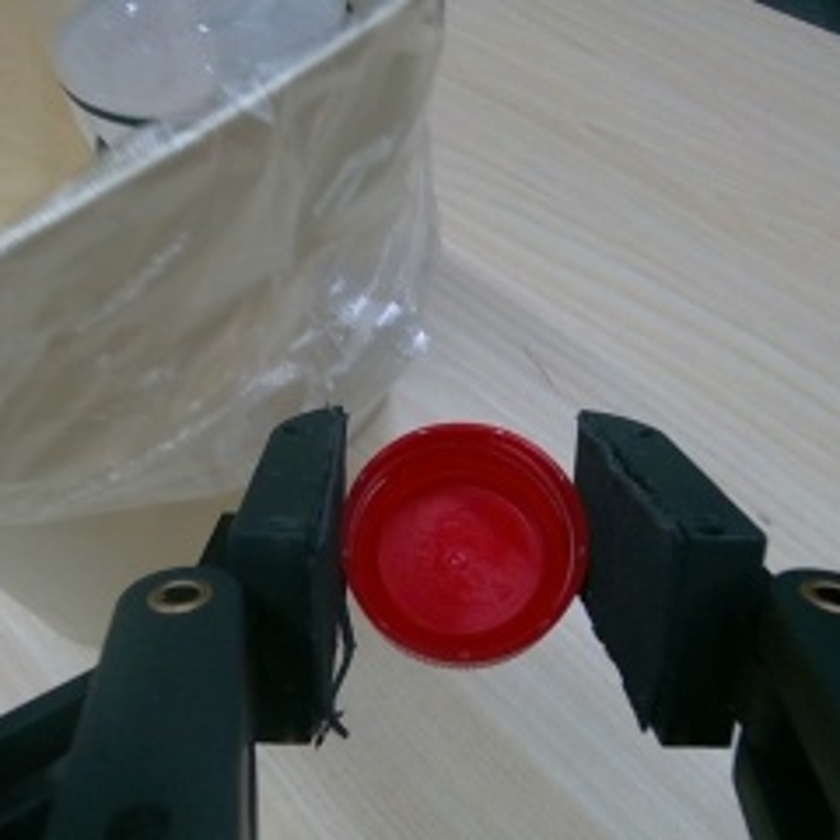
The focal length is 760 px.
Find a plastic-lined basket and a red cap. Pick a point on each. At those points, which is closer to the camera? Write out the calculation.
Plastic-lined basket: at (92, 351), depth ≈ 12.9 cm
Red cap: at (463, 544), depth ≈ 9.4 cm
Compare the depths: 9.4 < 12.9
Closer: red cap
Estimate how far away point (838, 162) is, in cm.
35.0
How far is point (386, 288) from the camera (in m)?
0.18
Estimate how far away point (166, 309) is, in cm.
13.6
